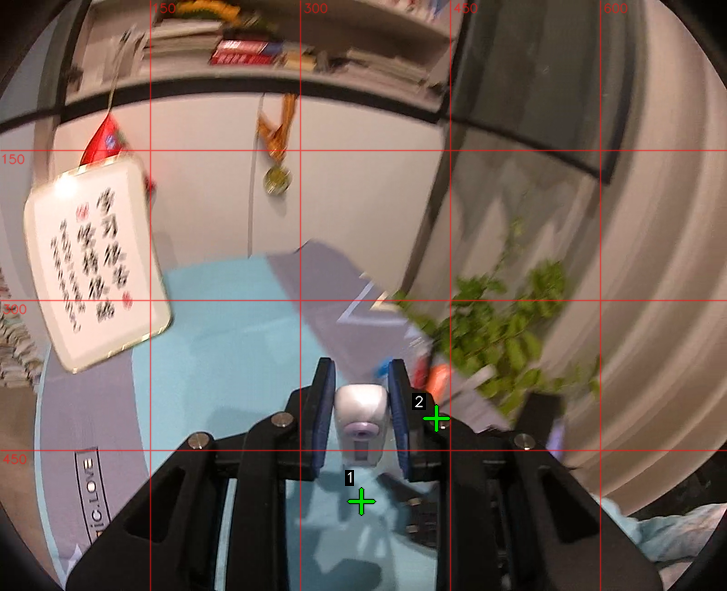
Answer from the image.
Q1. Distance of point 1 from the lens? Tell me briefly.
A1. About 0.208 m.

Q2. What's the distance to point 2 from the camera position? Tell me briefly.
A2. I'd say 0.080 m.

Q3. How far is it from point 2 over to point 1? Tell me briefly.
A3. Roughly 0.200 m.

